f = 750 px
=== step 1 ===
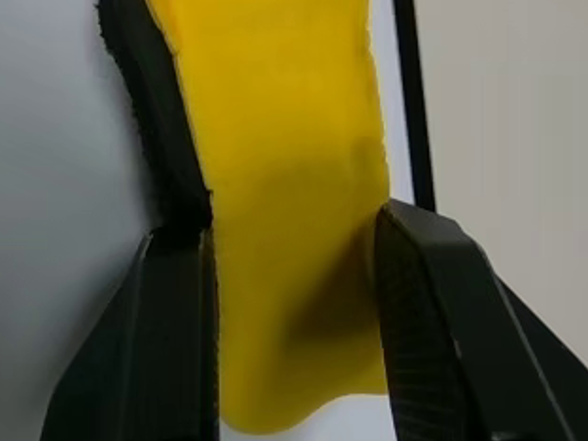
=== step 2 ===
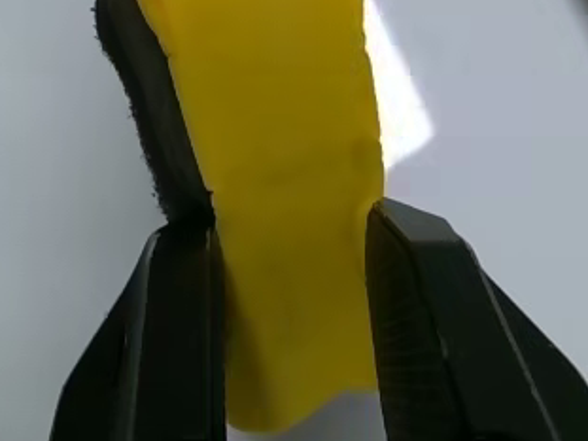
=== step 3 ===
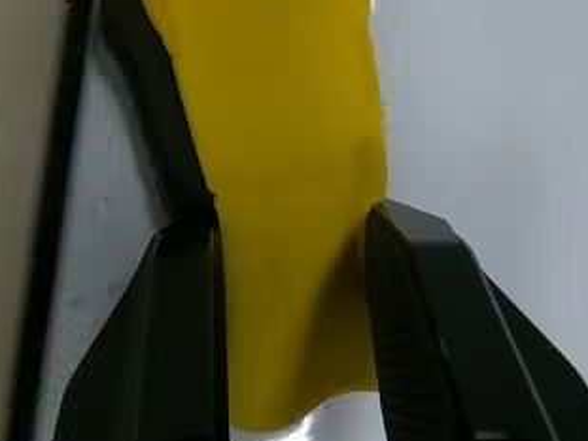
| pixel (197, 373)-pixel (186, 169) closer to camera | pixel (197, 373) |
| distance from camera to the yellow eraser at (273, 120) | 9.2 cm |
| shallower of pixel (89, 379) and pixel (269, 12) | pixel (89, 379) |
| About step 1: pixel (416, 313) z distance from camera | 8.0 cm |
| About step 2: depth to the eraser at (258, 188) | 9.6 cm |
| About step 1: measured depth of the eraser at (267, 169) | 9.4 cm |
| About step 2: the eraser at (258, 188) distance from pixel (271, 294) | 1.4 cm |
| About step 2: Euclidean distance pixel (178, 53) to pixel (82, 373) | 4.1 cm |
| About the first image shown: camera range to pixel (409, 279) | 8.3 cm |
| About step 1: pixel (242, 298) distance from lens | 9.3 cm |
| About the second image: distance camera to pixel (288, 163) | 9.7 cm |
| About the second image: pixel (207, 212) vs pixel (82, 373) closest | pixel (82, 373) |
